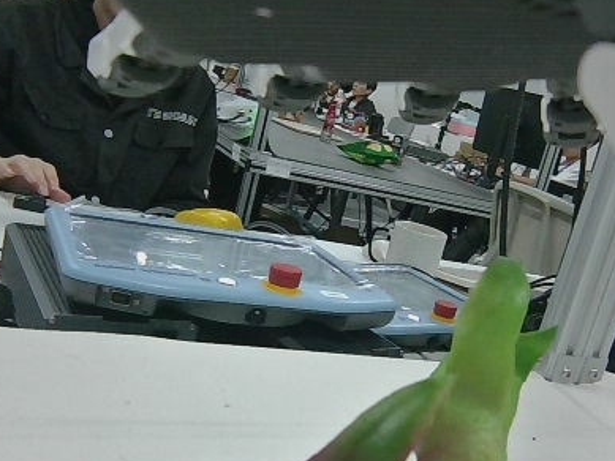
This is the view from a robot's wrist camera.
The spot at 81,450 lies at roughly 360 mm from the camera.
The spot at 141,201 has a depth from the camera of 1335 mm.
Measured in 3D, the distance from the spot at 81,450 to the spot at 484,356 is 253 mm.
Of the spot at 152,201 and the spot at 394,269, the shallower in depth is the spot at 394,269.
The range from the camera to the spot at 11,354 is 438 mm.
Measured from the camera, the spot at 35,106 is 1207 mm away.
The spot at 484,356 is at a depth of 173 mm.
